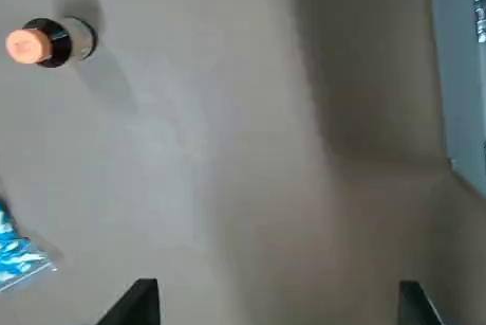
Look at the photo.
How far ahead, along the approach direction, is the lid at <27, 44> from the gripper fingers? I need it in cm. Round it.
About 20 centimetres
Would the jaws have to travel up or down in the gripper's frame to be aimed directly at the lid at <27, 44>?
Up
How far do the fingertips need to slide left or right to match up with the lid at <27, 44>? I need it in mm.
229 millimetres left
